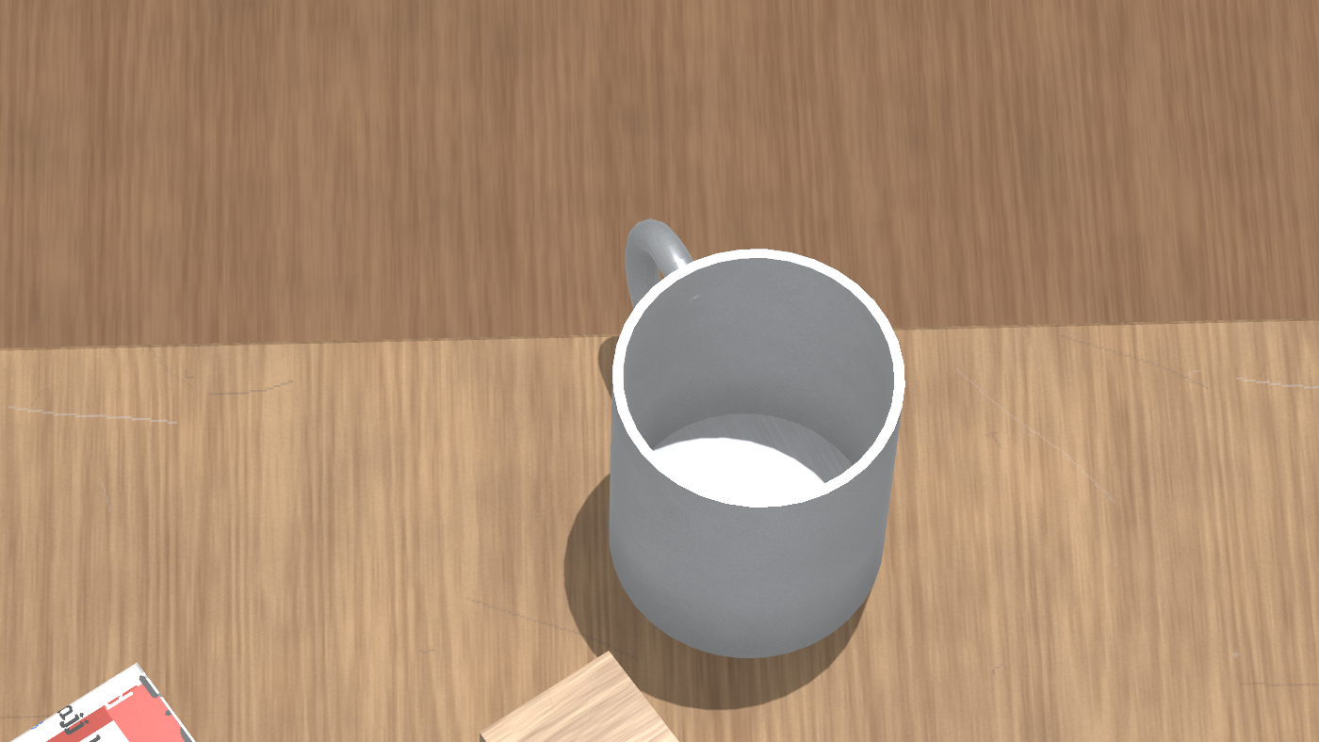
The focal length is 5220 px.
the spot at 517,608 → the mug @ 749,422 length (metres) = 0.09
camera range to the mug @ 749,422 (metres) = 1.61
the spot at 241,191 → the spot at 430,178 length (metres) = 0.09
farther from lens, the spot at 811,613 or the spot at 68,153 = spot at 68,153
